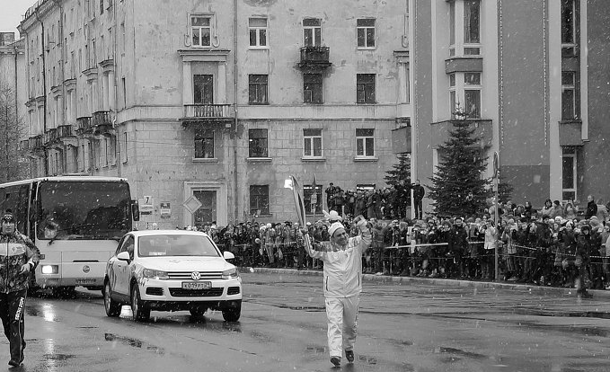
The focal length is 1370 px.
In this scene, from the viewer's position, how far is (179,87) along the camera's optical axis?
231 feet

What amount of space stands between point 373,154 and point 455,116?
2275 centimetres

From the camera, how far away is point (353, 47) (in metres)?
72.6

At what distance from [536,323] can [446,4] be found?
33.6 metres

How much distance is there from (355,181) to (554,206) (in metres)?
35.9

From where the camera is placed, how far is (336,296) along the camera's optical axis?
15564 millimetres

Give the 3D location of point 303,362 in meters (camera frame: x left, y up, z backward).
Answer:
(0.02, -2.01, -15.56)

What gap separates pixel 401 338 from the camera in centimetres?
1868

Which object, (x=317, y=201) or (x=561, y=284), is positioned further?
(x=317, y=201)

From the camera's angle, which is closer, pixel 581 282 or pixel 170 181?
pixel 581 282

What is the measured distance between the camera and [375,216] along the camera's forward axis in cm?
5044

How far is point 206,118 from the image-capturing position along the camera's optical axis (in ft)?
230

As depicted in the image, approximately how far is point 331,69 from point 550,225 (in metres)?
39.9

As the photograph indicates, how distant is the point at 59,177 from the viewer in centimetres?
3473

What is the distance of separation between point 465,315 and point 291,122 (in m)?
48.9

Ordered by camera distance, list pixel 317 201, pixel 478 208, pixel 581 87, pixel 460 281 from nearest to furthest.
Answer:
pixel 460 281
pixel 478 208
pixel 581 87
pixel 317 201

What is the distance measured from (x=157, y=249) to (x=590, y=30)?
32.8 meters

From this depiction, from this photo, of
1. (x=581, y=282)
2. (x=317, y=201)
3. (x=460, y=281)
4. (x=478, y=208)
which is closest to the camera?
(x=581, y=282)

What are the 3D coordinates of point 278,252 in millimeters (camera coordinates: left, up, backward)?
(1021, -2502, -51966)

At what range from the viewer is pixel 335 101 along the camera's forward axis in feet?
237

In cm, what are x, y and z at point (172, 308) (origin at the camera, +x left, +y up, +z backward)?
(224, -208, -2321)

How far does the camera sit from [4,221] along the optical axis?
1735 centimetres

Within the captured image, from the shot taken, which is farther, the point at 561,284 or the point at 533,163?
the point at 533,163
